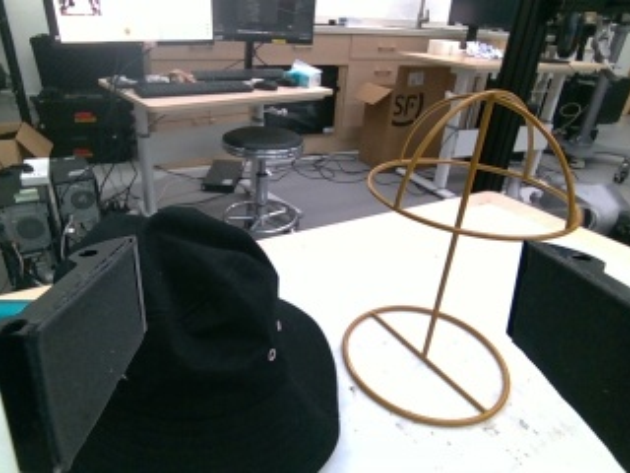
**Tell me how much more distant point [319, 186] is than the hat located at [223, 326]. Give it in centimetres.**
227 cm

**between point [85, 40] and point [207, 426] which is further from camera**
point [85, 40]

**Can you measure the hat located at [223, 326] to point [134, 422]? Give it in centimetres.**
9 cm

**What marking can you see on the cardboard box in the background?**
The cardboard box has the letters "SF" printed on it in a dark color.

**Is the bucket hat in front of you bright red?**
No, it's black.

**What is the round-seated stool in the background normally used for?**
It is normally used for sitting on, such as while working at a desk.

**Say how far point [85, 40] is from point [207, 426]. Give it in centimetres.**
163 cm

